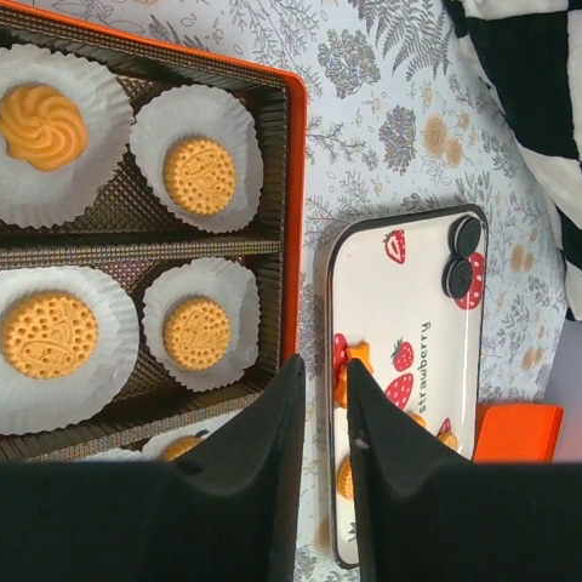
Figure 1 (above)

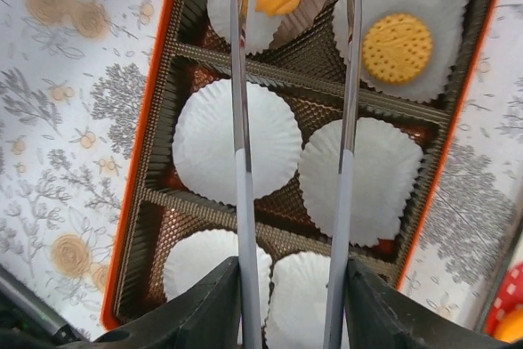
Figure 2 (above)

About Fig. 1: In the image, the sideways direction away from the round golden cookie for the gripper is right.
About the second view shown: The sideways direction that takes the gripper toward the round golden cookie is right.
